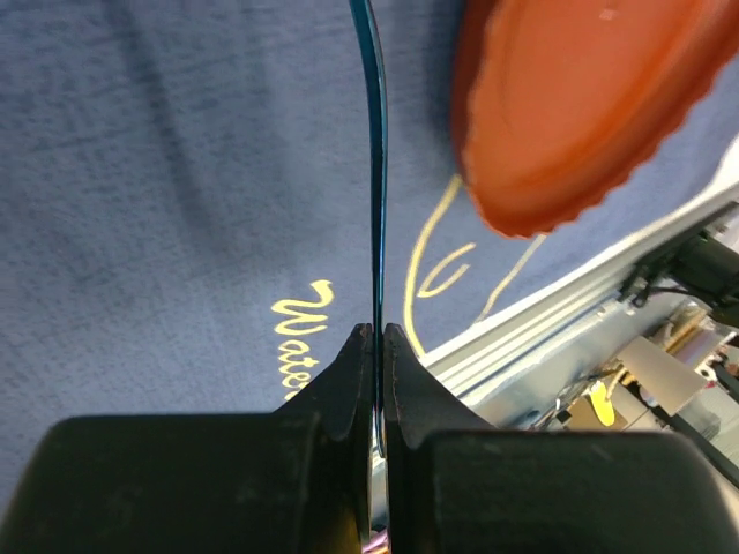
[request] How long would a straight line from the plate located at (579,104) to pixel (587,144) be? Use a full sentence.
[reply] The plate located at (579,104) and pixel (587,144) sit about 1.2 in from each other.
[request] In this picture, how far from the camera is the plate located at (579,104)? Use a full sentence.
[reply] The plate located at (579,104) appears at a camera distance of 7.5 in.
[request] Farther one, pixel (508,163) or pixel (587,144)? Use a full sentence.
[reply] Seen from the camera, of pixel (508,163) and pixel (587,144) the further one is pixel (587,144).
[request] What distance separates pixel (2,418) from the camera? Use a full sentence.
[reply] The depth of pixel (2,418) is 5.2 in.
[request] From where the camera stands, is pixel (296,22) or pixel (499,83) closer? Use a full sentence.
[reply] For pixel (296,22) versus pixel (499,83), closer to the camera is pixel (296,22).
